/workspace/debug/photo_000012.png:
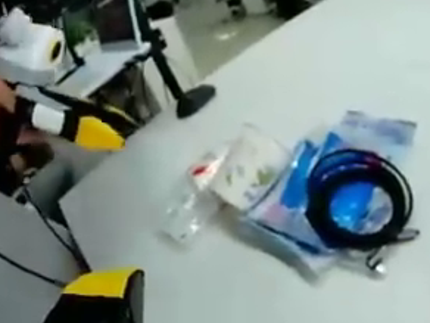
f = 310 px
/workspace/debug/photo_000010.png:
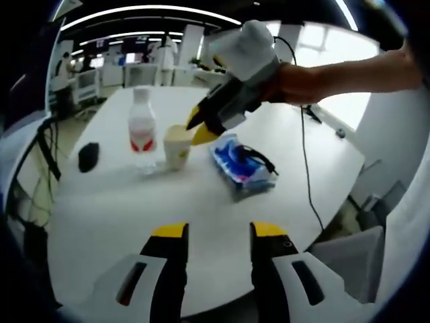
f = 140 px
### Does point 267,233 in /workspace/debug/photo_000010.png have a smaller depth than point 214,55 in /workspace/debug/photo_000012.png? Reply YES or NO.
YES.

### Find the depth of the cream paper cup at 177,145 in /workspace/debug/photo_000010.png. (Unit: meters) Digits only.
0.263

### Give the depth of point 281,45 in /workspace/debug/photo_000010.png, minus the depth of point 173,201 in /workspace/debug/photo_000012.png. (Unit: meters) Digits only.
1.857

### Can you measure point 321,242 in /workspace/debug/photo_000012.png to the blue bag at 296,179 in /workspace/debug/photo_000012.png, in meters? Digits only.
0.087

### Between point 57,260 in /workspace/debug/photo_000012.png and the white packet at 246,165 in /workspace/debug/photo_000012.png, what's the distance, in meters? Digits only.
0.326

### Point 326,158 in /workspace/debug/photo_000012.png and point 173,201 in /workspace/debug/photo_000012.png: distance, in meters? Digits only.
0.224

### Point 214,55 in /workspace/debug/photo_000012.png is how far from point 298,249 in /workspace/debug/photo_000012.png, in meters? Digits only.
3.236

